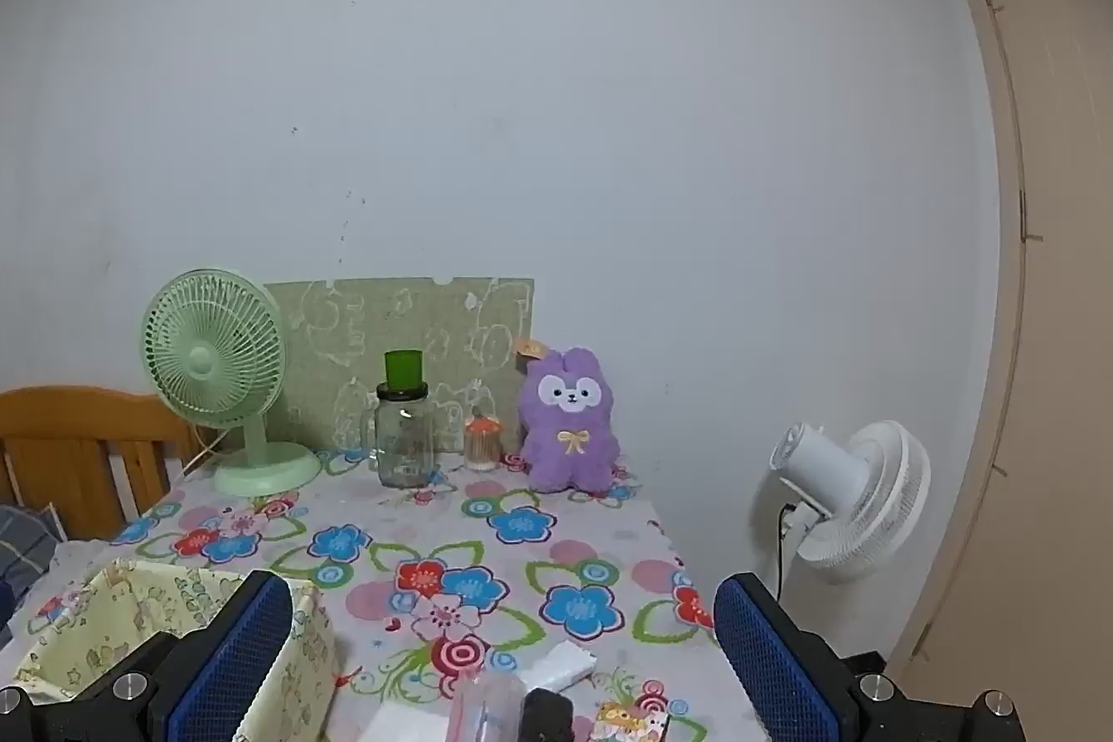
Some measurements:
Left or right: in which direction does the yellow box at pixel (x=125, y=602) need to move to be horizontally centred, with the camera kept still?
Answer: right
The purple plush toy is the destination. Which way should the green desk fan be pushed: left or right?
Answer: right
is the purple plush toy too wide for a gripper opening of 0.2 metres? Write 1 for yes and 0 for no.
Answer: 0
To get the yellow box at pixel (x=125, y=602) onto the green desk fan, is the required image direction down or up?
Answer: up
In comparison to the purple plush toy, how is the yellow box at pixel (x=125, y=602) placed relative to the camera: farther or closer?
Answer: closer
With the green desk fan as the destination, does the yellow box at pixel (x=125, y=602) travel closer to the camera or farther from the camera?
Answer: farther
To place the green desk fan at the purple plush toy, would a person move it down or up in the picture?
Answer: down
